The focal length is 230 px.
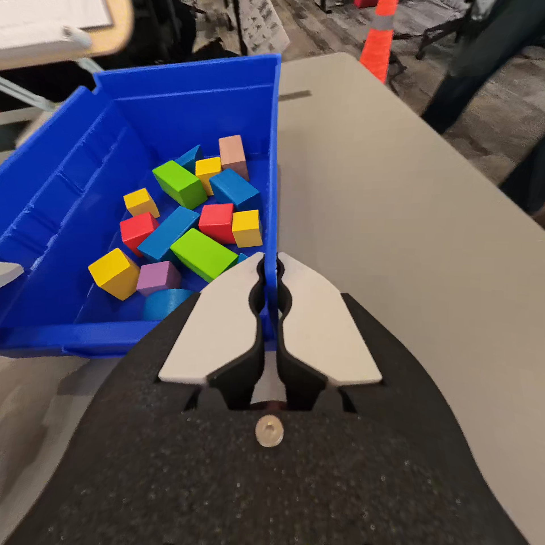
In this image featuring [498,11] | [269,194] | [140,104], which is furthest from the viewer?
[498,11]

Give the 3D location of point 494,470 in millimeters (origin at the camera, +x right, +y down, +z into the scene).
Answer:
(140, 125, 144)

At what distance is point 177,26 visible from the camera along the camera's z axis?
4.210 ft

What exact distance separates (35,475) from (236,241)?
229 millimetres

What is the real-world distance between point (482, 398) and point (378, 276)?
115mm

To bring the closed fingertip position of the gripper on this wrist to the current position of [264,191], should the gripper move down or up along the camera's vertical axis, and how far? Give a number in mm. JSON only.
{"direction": "up", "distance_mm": 91}

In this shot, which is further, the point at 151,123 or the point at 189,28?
the point at 189,28

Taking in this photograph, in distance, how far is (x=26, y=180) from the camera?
182 millimetres

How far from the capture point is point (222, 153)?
27.6 centimetres

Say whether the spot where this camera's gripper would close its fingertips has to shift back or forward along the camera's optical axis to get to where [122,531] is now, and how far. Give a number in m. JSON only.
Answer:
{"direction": "back", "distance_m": 0.106}

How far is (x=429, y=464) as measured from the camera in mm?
45

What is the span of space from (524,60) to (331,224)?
10.025 ft

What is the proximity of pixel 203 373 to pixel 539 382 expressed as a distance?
0.794 feet

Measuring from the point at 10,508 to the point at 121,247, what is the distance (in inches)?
8.23

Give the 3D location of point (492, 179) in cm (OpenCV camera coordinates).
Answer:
(116.4, -49.2, 121.1)

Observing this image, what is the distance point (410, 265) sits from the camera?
225 mm

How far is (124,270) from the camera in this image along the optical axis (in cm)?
19.9

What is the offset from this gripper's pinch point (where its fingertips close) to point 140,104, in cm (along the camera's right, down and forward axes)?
(-16.1, -19.6, 13.6)

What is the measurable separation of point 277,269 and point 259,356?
0.053 meters

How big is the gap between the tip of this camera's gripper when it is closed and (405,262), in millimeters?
158

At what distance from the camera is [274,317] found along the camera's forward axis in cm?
13.0

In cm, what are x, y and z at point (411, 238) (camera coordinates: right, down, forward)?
(14.6, -3.5, 24.1)

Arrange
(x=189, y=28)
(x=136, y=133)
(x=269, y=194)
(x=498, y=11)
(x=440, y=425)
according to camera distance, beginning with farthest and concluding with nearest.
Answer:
(x=189, y=28) → (x=498, y=11) → (x=136, y=133) → (x=269, y=194) → (x=440, y=425)

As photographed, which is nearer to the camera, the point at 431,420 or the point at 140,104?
the point at 431,420

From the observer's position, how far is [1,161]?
39.0cm

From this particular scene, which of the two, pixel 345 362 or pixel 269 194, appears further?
pixel 269 194

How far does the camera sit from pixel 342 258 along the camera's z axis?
0.236 meters
